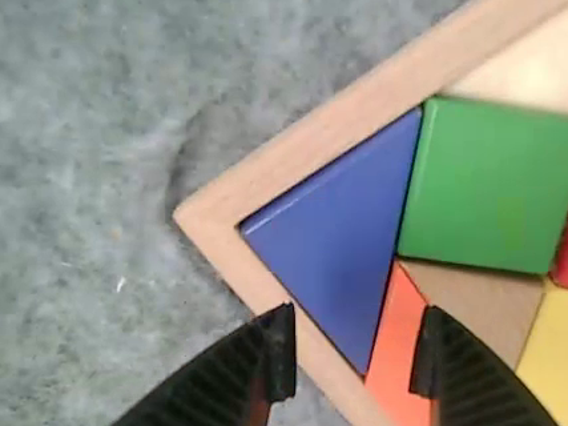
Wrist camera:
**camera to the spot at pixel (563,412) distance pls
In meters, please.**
0.151 m or so.

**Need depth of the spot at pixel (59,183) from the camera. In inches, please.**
About 5.6 in from the camera.

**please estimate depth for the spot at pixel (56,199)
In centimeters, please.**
The depth is 14.5 cm.

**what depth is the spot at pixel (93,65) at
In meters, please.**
Roughly 0.133 m.

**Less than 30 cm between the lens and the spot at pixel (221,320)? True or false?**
True

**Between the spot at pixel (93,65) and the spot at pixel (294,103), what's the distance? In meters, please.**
approx 0.043 m

